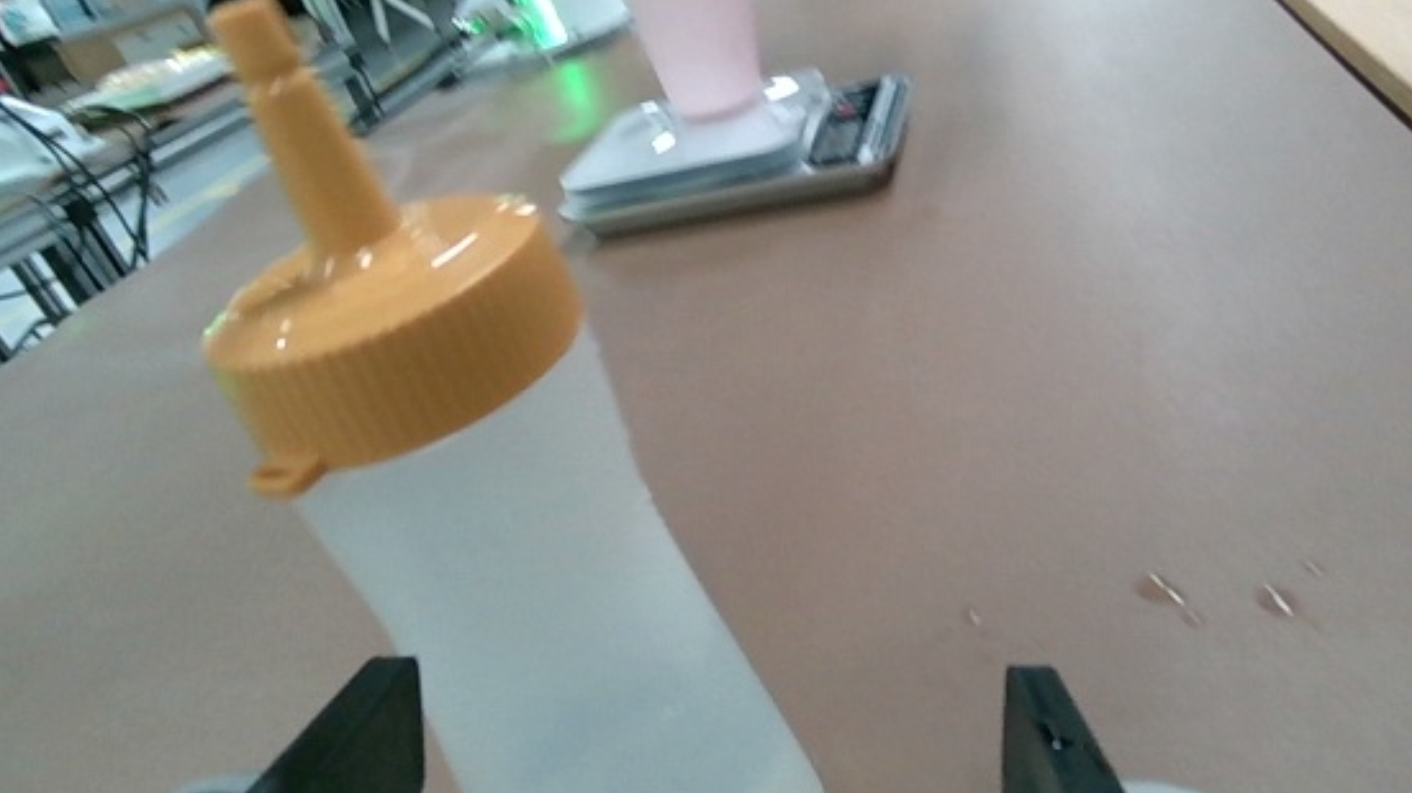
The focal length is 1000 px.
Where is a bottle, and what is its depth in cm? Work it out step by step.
Position in the image: (537, 588)
Endpoints: (331, 559), (619, 418)
Apparent size = √((619 − 331)² + (559 − 418)²) = 321 px
Physical size ≈ 4.9 cm
Depth = focal length × physical size / apparent size = 1000 × 4.9 / 321 = 15.3 cm
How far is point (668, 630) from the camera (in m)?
0.174
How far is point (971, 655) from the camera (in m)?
0.256
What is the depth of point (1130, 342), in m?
0.358
